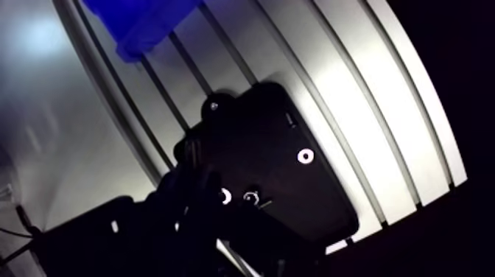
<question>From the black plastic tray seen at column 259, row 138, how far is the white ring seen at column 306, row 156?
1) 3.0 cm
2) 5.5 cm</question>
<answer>2</answer>
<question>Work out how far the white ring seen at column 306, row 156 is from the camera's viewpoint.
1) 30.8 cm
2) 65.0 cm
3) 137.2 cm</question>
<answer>1</answer>
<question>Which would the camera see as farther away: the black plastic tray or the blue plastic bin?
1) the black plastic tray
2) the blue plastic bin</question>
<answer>1</answer>
